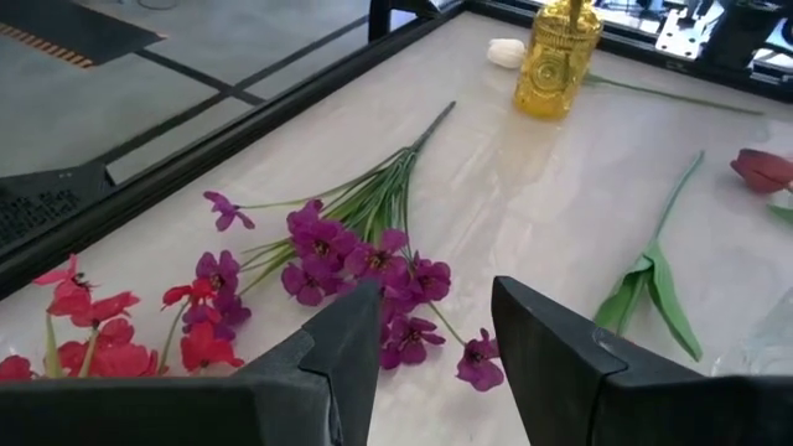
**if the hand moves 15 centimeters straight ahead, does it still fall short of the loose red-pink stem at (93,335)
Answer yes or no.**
No.

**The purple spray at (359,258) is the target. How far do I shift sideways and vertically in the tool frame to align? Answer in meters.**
It's 0.033 meters left and 0.036 meters down.

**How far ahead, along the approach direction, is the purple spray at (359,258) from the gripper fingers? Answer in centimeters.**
The purple spray at (359,258): 10.5 centimeters.

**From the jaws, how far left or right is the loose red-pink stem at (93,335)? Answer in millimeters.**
Roughly 161 millimeters left.

